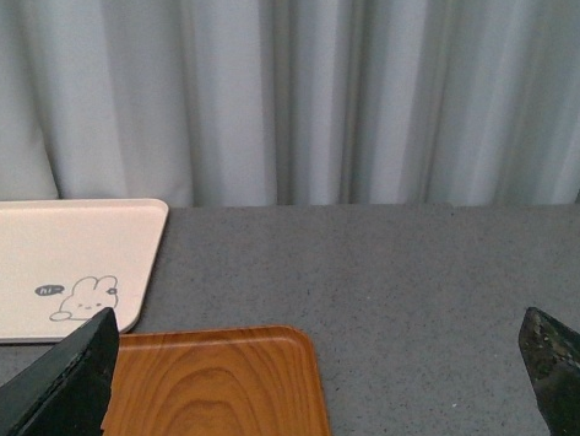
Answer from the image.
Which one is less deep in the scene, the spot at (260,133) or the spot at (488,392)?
the spot at (488,392)
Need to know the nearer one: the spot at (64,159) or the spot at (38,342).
the spot at (38,342)
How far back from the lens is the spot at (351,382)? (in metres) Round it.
around 0.44 m
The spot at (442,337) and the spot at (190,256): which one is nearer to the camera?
the spot at (442,337)
